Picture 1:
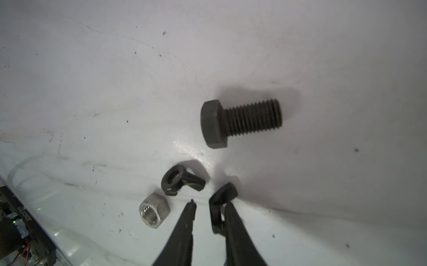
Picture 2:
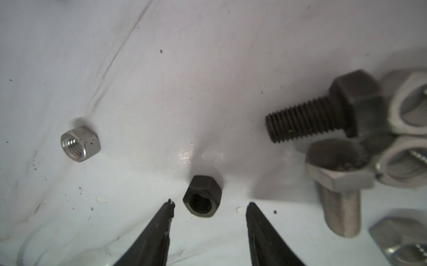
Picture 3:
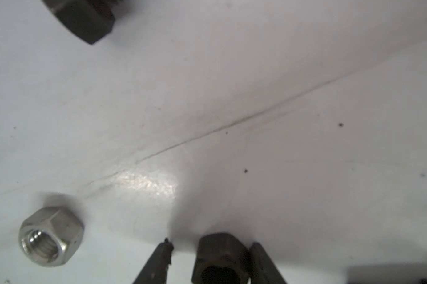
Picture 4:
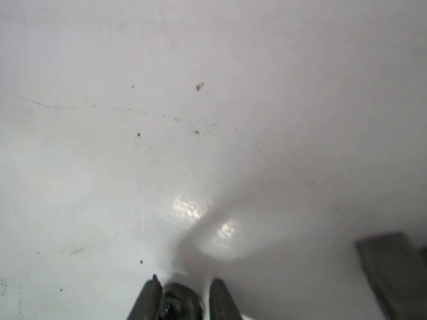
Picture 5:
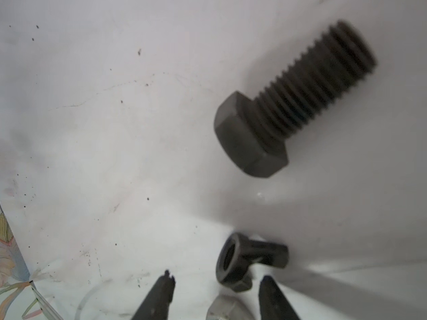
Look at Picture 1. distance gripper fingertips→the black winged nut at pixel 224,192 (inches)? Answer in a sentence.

The straight-line distance between the gripper tips and the black winged nut at pixel 224,192 is 0.6 in.

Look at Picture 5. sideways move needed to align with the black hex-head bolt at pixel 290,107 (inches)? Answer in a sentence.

Relative to the jaws, the side-to-side position of the black hex-head bolt at pixel 290,107 is 0.8 in right.

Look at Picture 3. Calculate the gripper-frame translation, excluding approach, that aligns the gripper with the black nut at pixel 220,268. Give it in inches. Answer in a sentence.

For the TCP to aim directly at the black nut at pixel 220,268, the required in-plane correction is 0.3 in right and 0.1 in down.

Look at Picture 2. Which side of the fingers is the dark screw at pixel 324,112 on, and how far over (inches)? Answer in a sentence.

The left/right displacement of the dark screw at pixel 324,112 relative to the tool tip is 1.9 in right.

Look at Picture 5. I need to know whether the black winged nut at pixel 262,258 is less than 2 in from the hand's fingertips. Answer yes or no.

Yes.

